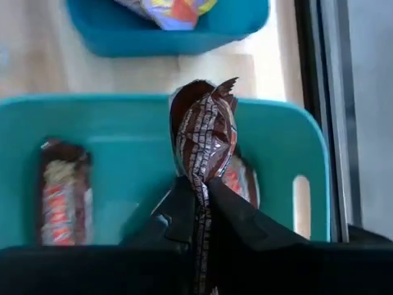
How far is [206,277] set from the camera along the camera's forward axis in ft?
0.280

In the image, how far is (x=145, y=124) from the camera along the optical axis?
0.181 m

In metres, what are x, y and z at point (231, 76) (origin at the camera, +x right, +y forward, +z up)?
(0.031, 0.243, 0.064)

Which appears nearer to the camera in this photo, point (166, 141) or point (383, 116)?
point (166, 141)

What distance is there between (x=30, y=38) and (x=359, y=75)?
167.2 cm

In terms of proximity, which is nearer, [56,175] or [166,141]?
[56,175]

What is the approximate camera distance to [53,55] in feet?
0.614

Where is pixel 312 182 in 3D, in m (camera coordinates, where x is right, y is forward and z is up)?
(0.078, 0.187, -0.024)

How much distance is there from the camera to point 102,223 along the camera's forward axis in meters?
0.197

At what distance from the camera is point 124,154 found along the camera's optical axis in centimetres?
20.4

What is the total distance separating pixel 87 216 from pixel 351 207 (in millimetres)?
1622

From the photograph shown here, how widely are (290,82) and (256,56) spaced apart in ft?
0.145

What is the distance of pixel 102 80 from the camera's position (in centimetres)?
20.1

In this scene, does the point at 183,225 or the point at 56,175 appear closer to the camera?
the point at 183,225

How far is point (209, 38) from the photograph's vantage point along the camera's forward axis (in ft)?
0.575

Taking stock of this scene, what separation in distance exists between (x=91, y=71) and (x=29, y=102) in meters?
0.090

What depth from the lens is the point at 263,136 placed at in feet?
0.663

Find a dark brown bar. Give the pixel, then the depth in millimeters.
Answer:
(201, 135), 97 millimeters
